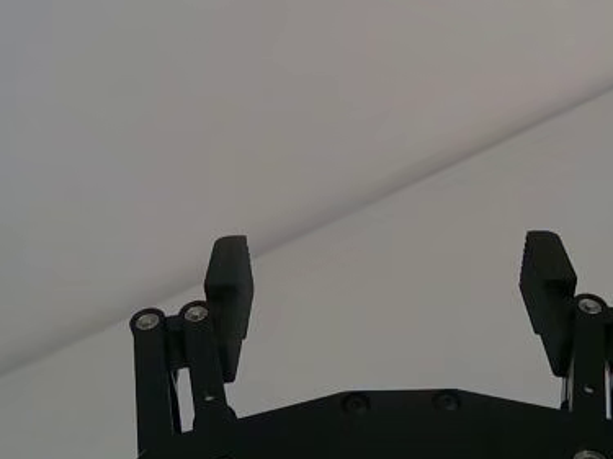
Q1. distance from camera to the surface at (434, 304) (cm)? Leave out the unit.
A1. 32.9

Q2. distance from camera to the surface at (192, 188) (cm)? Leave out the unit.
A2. 38.0

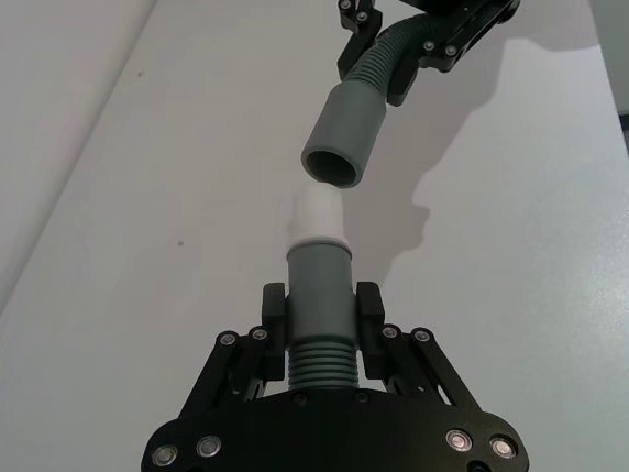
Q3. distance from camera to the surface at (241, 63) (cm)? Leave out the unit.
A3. 49.8

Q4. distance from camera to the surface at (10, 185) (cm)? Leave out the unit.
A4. 40.6

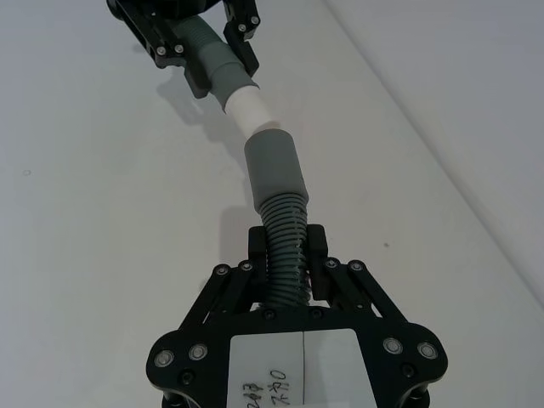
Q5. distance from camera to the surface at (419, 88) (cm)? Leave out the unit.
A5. 45.3

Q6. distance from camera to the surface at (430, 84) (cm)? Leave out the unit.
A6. 43.8

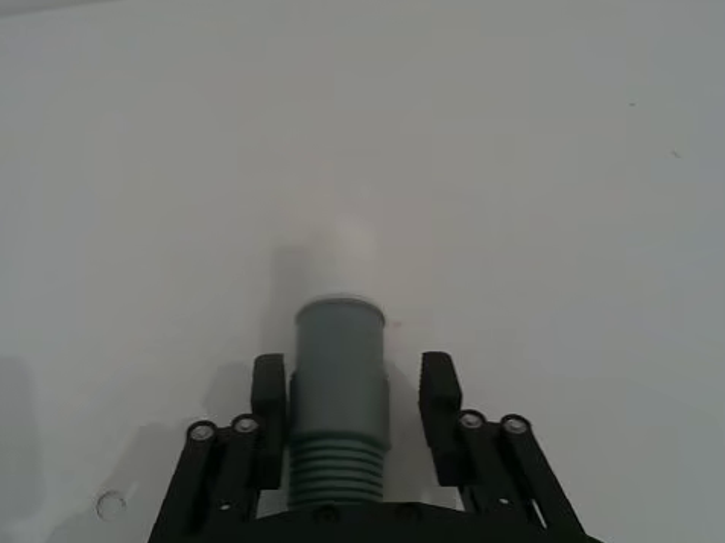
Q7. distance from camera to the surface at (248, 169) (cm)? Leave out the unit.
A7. 22.6

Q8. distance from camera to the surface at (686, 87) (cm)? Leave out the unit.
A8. 27.0

